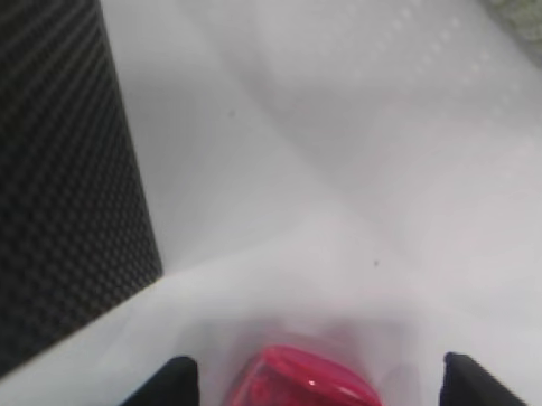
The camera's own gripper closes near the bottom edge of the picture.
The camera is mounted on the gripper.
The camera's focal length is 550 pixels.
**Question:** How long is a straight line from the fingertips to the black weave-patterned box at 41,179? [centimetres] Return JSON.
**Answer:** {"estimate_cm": 7.4}

